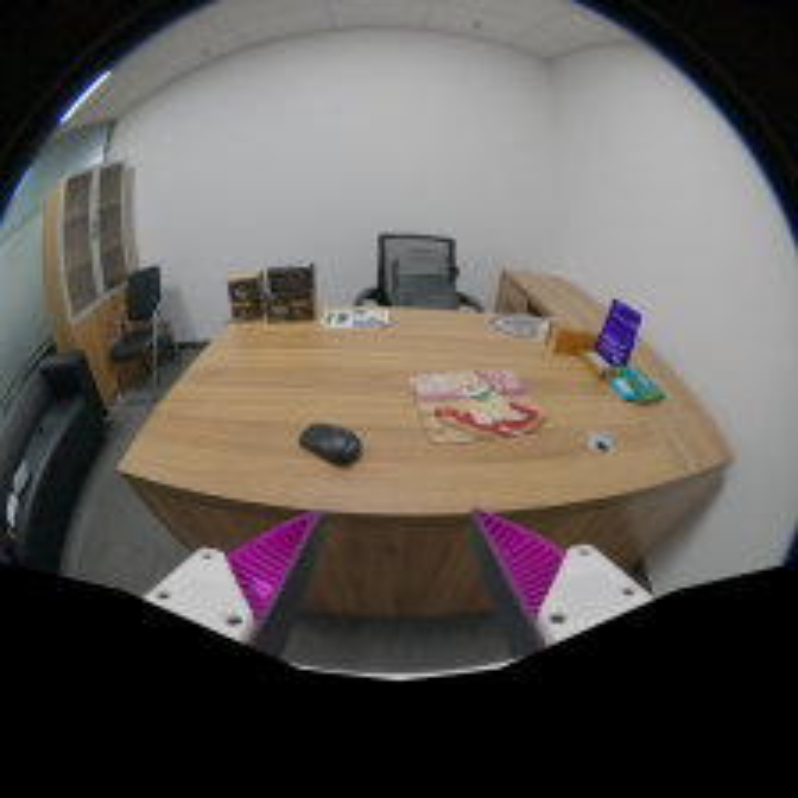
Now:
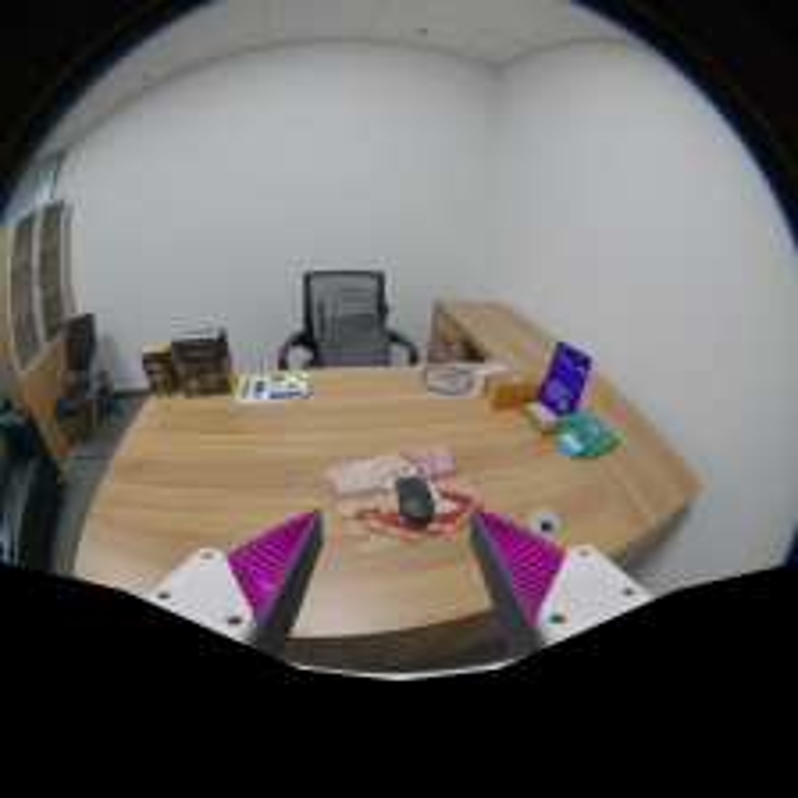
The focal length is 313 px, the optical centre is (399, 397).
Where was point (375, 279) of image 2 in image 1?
[447, 244]
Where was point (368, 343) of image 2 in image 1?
[439, 300]
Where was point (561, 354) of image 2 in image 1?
[615, 310]
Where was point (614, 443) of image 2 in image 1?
[660, 396]
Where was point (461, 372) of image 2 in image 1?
[526, 322]
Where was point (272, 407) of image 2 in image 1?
[355, 332]
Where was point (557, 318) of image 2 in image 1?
[613, 293]
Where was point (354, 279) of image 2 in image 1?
[427, 242]
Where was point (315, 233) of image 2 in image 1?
[387, 200]
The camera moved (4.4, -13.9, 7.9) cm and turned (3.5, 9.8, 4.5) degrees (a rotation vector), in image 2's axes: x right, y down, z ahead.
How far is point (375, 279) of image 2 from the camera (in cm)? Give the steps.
In image 1: (447, 244)
Lens distortion: too large to triangulate
Estimated depth ≈ 153.8 cm
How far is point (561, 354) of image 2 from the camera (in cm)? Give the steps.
In image 1: (615, 310)
Lens distortion: too large to triangulate
Estimated depth ≈ 78.3 cm
